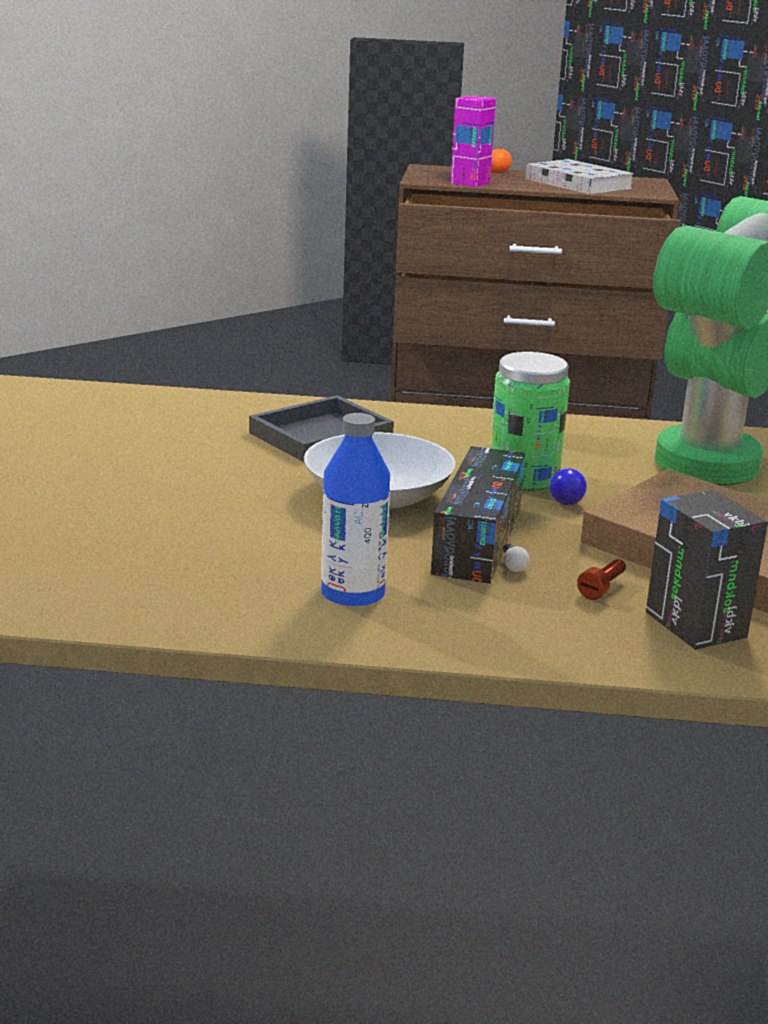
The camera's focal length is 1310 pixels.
Prompt: I want to know how far the bolt at [599, 579] is from the camera.
Response: ~1.29 meters

Prompt: In this picture, how far from the camera is the tray at [309, 424]?
Response: ~1.72 meters

Prompt: what depth is the bottle at [355, 517] at
Response: ~1.24 meters

